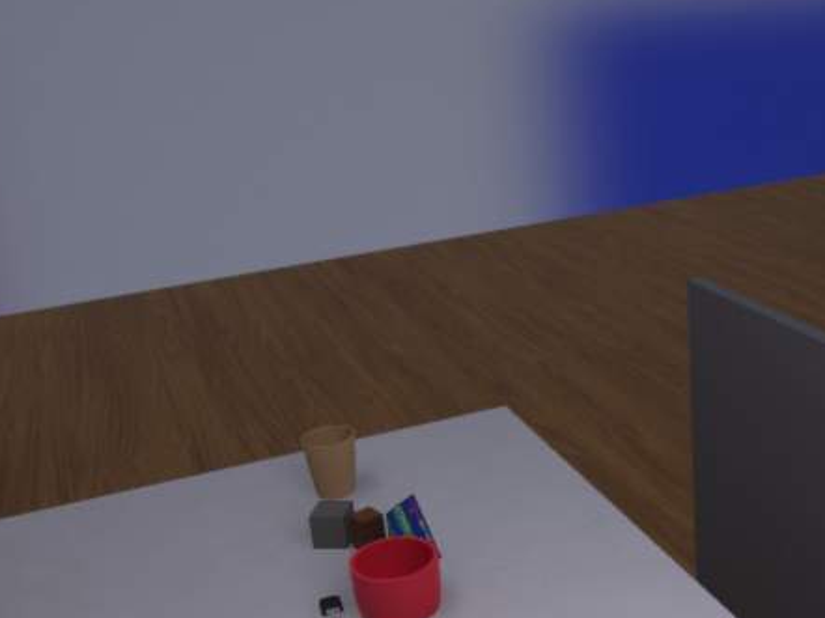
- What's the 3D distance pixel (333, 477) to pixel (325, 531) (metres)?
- 0.105 meters.
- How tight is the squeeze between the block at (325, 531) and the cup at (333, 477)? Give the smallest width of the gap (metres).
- 0.066 meters.
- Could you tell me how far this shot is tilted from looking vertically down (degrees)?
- 73°.
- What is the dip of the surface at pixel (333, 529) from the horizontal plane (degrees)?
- 90°.
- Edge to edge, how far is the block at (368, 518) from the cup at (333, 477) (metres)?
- 0.101 meters.
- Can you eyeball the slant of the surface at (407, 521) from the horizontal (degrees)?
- 69°.
